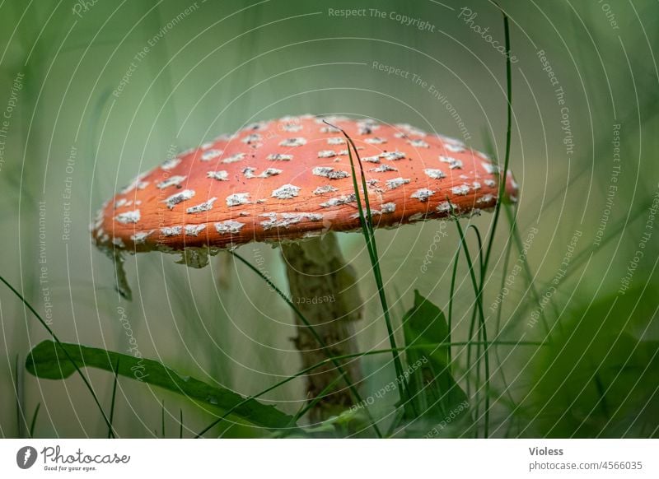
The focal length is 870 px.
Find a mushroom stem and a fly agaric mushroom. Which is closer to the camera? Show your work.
Mushroom stem: at (326, 318), depth ≈ 28.8 cm
Fly agaric mushroom: at (300, 211), depth ≈ 23.7 cm
Compare the depths: 23.7 < 28.8
Answer: fly agaric mushroom
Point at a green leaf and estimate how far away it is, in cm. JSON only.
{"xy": [151, 375], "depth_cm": 25.4}
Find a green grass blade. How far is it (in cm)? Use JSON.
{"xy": [374, 258], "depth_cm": 26.5}
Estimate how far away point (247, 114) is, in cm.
28.8
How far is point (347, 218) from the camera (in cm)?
24.0
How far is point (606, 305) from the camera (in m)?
0.271
